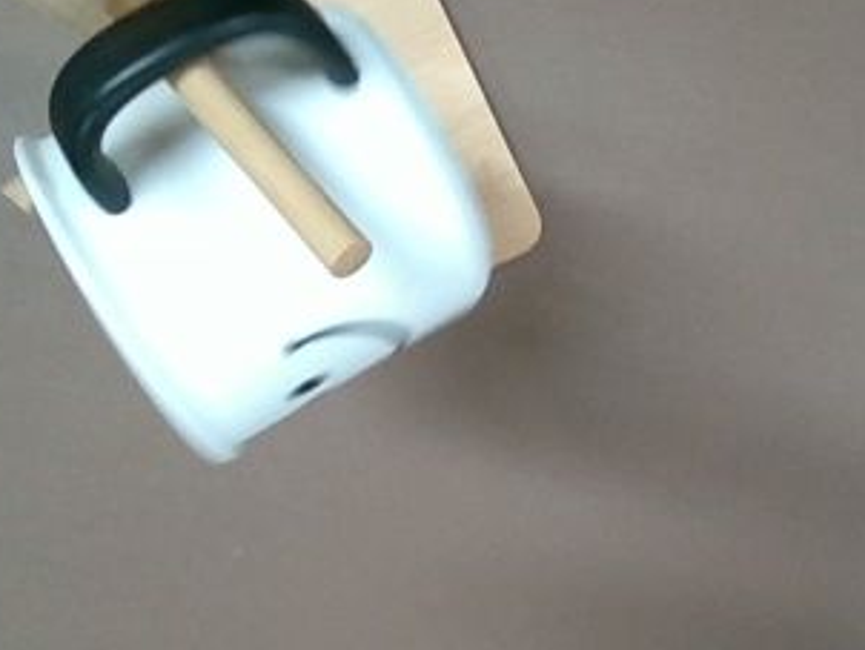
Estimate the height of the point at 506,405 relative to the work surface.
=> 0.0 centimeters
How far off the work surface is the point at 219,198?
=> 29.5 centimeters
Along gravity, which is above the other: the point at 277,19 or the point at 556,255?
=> the point at 277,19
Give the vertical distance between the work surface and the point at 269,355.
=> 28.7 centimeters
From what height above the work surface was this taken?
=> 55.0 centimeters
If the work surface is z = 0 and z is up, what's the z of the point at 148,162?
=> 29.5 centimeters
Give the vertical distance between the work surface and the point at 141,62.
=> 32.6 centimeters
